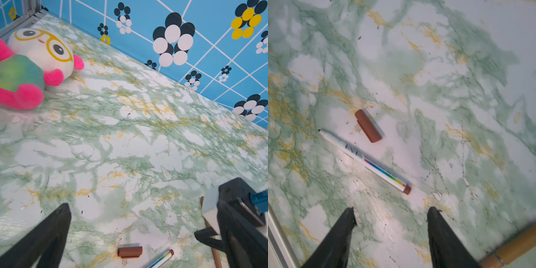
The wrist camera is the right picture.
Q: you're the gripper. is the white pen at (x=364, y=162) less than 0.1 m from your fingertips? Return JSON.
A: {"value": true}
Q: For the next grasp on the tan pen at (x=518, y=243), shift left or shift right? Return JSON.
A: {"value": "right"}
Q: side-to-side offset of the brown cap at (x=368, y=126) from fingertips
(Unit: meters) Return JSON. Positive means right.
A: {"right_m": -0.022}
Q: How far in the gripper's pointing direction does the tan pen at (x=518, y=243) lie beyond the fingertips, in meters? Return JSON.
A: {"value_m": 0.026}
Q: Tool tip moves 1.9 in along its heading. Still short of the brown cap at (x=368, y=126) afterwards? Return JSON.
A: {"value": true}
